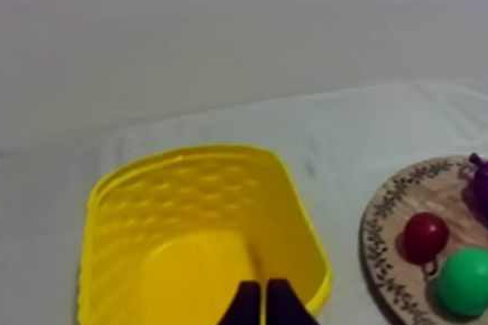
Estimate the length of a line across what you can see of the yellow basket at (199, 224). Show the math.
Real span ≈ 19.8 cm
Edge pixels: (79, 295), (302, 207)
Span in the image = √((302 − 79)² + (295 − 207)²) = 240 px
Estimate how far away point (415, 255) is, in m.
0.432
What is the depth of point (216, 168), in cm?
45.1
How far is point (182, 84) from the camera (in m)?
0.661
